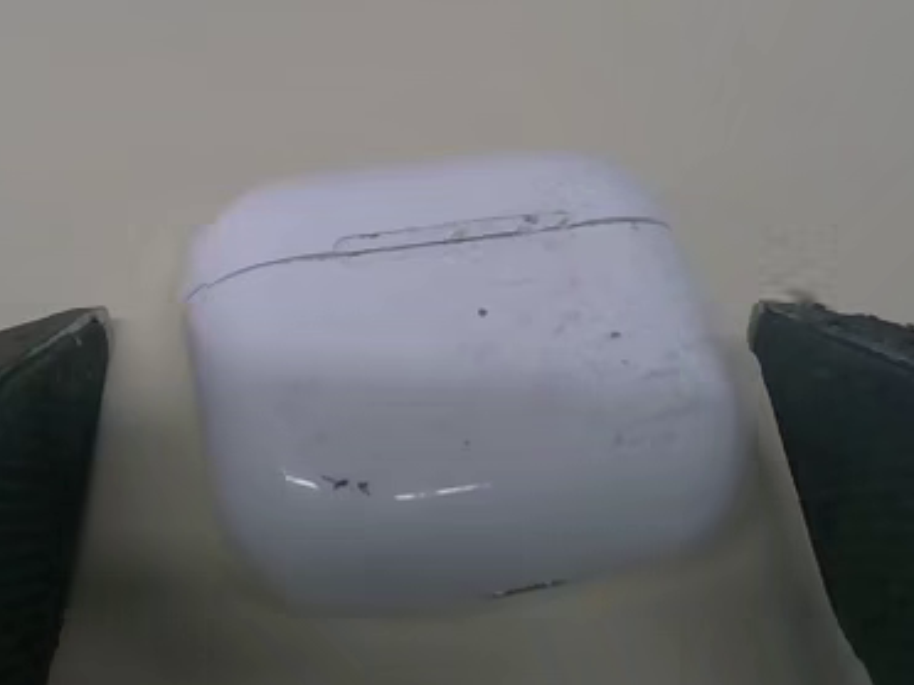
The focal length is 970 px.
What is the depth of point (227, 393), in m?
0.085
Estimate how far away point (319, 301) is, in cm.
8.7
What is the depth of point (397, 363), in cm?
8.4
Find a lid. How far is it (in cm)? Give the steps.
Location: (454, 200)
Edges: (195, 245), (628, 175)
Size in pixels = sqrt((628 - 195)^2 + (245 - 175)^2) = 439 px
Physical size ≈ 4.5 cm
Depth = focal length * physical size / size in pixels = 970 * 4.5 / 439 = 9.9 cm
